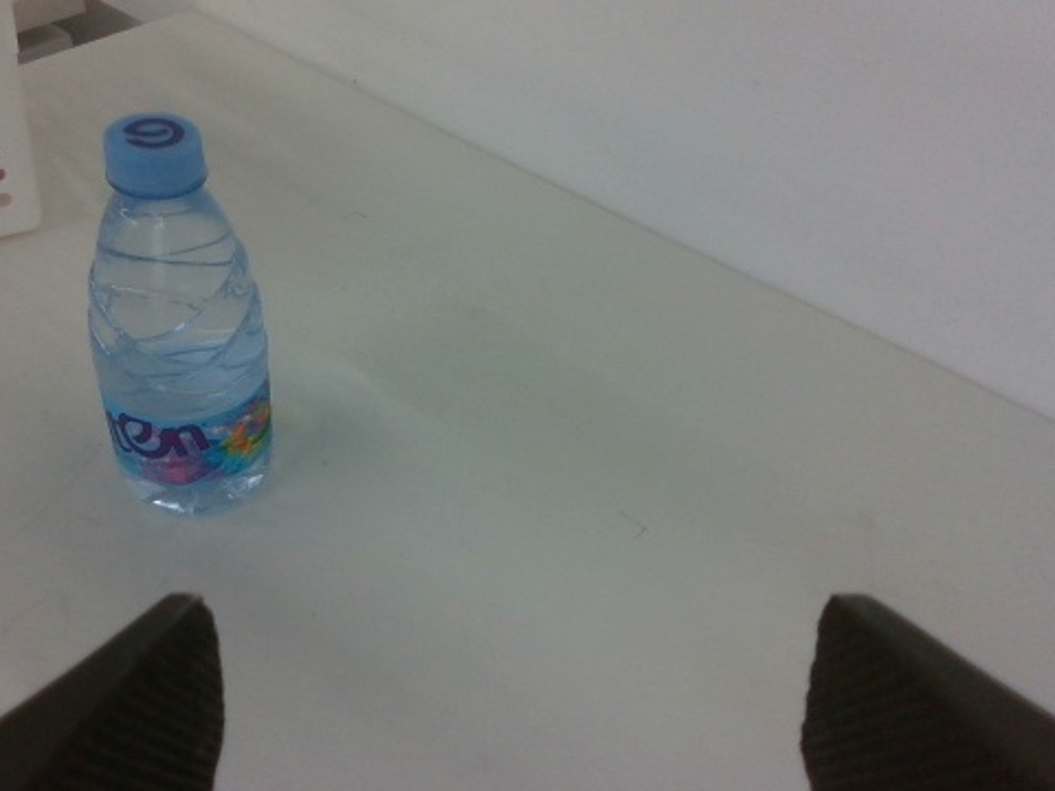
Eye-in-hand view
Input: What width must the gripper clear to close on the bottle?
Output: 0.06 meters.
Input: Where along the depth axis is the bottle, counting from the camera?
Output: 0.36 meters.
